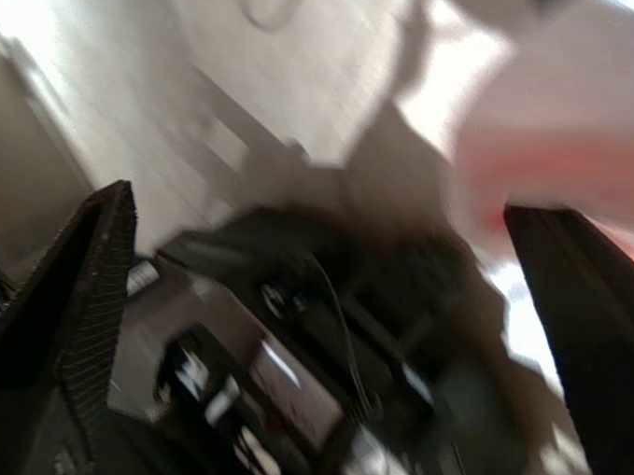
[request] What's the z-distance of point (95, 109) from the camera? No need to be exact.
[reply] 109cm.
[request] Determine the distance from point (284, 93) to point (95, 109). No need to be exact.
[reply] 51cm.
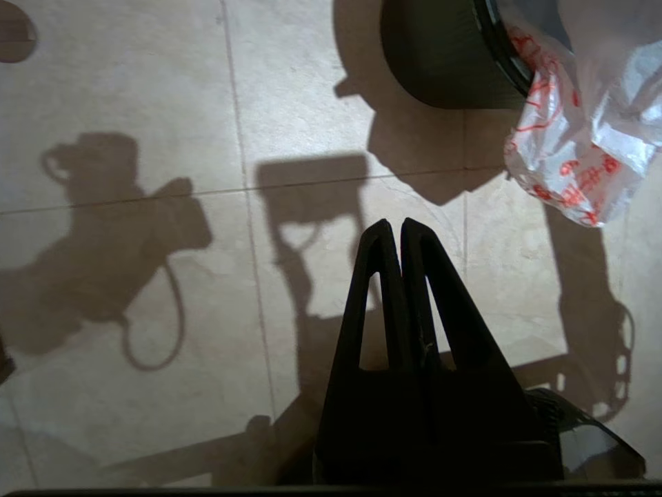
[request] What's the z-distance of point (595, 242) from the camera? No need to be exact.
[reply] 71cm.
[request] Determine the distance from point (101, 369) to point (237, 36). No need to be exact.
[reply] 44cm.
